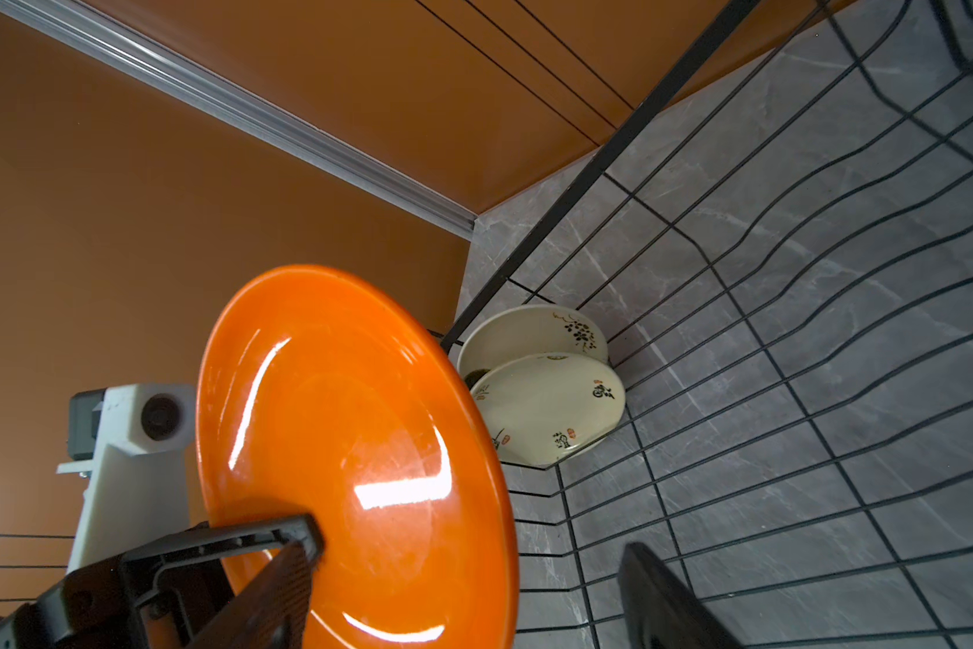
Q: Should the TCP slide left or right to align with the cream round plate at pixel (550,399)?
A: Right.
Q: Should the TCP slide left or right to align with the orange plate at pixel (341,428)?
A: Left.
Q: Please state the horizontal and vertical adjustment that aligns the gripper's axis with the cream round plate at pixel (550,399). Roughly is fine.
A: 3 inches right, then 5 inches down.
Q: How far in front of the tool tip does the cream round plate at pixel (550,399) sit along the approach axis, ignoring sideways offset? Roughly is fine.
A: 10 inches.
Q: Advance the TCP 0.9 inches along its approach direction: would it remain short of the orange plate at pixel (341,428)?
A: Yes.
